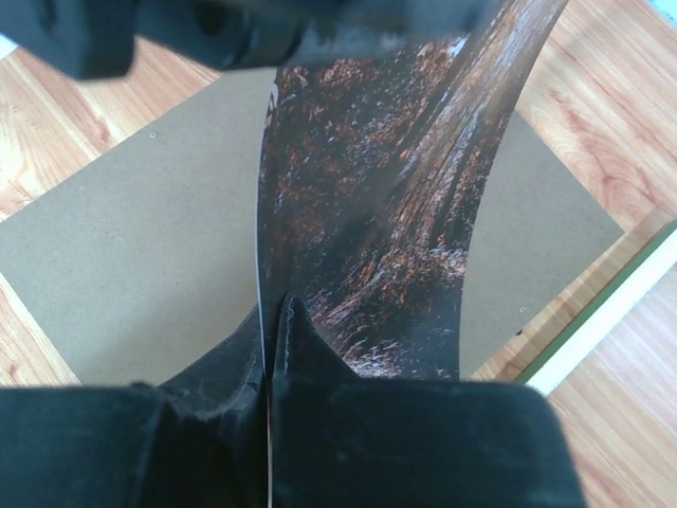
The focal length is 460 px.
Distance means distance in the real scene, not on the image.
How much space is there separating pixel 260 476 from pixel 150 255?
27.5 cm

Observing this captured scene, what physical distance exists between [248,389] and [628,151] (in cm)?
43.9

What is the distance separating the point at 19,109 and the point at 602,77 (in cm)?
50.2

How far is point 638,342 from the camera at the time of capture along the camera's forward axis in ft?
1.258

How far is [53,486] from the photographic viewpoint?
2.8 cm

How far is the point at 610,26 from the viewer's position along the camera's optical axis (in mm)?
428

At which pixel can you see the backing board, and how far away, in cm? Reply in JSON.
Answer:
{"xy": [135, 266], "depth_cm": 31.9}

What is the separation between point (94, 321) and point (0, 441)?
12.50 inches

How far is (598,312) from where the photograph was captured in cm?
35.1

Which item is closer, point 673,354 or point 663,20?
point 673,354

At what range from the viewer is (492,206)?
1.250 feet

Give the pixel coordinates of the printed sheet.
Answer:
(389, 191)

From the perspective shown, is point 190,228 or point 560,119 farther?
point 560,119

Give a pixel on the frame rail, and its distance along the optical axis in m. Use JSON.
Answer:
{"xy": [611, 319], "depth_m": 0.351}

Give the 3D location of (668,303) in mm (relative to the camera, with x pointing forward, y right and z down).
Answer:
(392, 265, 40)

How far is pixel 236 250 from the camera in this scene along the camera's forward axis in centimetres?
33.6

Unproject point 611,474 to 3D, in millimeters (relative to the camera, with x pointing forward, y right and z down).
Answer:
(364, 206, 167)

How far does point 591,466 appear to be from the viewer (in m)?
0.363

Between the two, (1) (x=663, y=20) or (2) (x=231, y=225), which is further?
(1) (x=663, y=20)

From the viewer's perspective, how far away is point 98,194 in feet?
1.058
